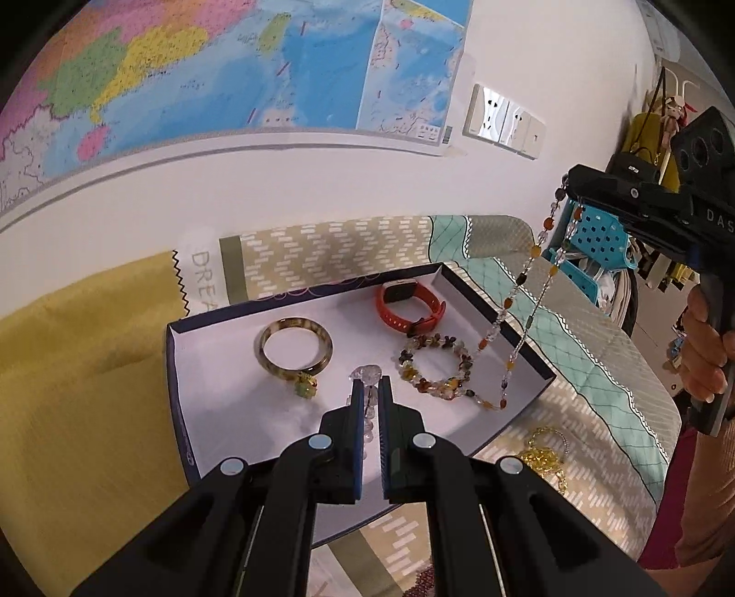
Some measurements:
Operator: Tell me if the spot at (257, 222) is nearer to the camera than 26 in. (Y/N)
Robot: Y
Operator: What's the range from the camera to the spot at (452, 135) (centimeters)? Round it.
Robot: About 33 cm from the camera.
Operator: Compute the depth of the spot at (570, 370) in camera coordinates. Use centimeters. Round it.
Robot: About 28 cm.
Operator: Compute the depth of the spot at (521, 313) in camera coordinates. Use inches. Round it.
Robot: Roughly 13 in.
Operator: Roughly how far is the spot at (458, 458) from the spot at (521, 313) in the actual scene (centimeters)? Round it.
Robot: Straight line: 32 cm.
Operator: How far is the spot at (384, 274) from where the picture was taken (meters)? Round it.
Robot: Its depth is about 0.29 m.
